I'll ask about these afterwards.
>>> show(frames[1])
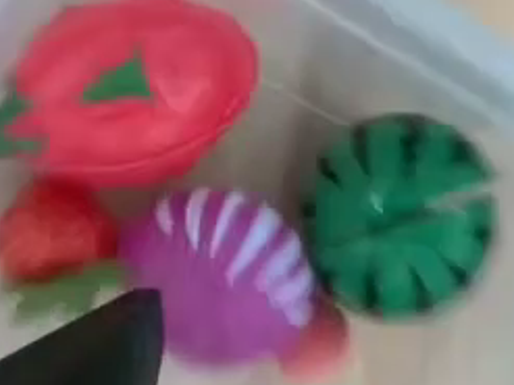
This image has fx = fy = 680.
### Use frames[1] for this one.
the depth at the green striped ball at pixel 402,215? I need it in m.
0.187

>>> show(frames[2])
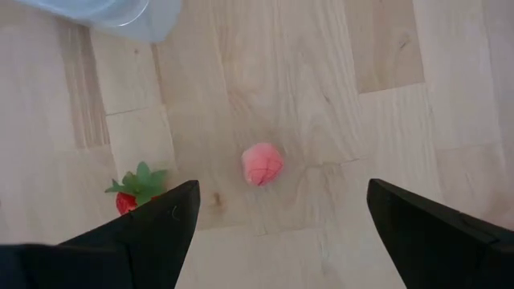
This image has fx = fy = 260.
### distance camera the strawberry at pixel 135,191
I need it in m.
0.171

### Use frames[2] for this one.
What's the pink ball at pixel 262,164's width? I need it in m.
0.027

